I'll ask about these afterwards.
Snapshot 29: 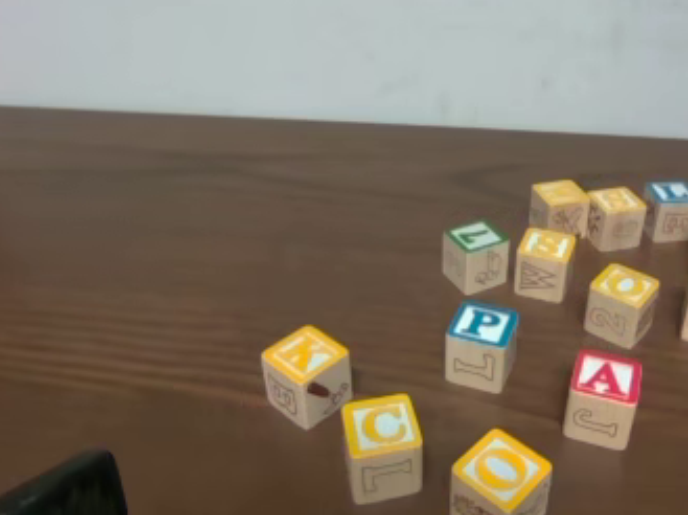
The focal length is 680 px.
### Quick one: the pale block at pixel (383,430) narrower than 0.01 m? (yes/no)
no

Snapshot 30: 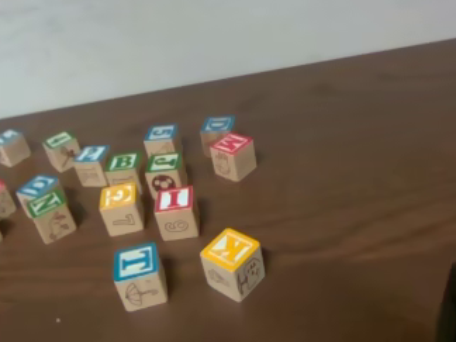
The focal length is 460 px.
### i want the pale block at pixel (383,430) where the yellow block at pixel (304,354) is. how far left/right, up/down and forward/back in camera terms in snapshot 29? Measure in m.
left 0.040 m; up 0.025 m; forward 0.036 m

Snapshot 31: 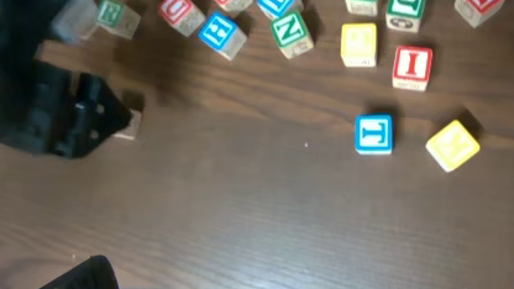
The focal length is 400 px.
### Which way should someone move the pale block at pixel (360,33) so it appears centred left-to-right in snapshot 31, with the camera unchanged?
left

